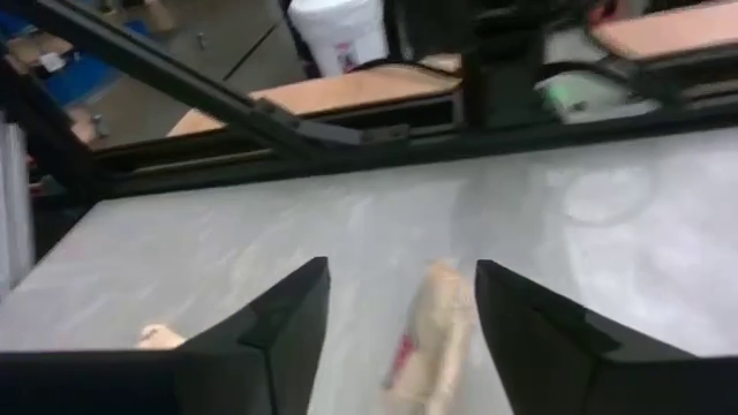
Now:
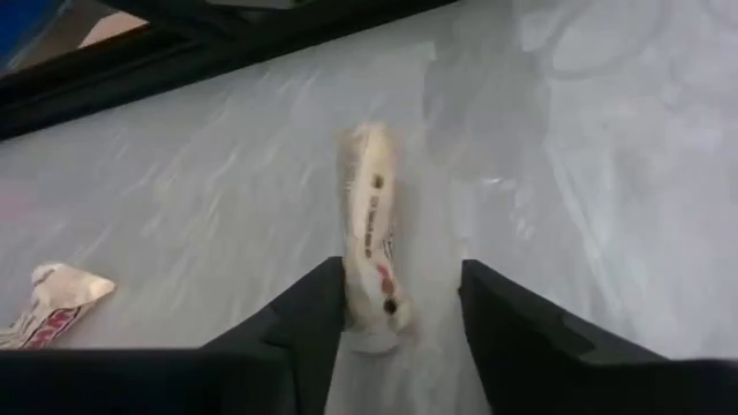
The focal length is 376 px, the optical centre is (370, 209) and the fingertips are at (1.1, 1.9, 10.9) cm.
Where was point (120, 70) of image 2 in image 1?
[208, 162]
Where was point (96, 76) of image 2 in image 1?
[187, 162]
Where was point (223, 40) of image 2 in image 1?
[298, 157]
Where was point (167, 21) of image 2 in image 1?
[245, 129]
